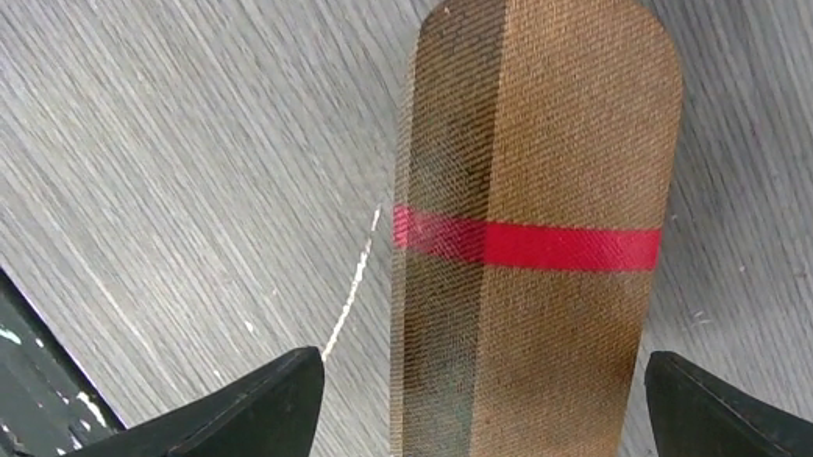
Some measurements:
Prompt: Relative to where the hand is now, is the brown plaid case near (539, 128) left or right?
Options: right | left
Response: right

Prompt: what's the forward distance to the brown plaid case from the fingertips along the gripper's axis
Options: 0.4 inches | 0.2 inches | 0.8 inches
Response: 0.8 inches

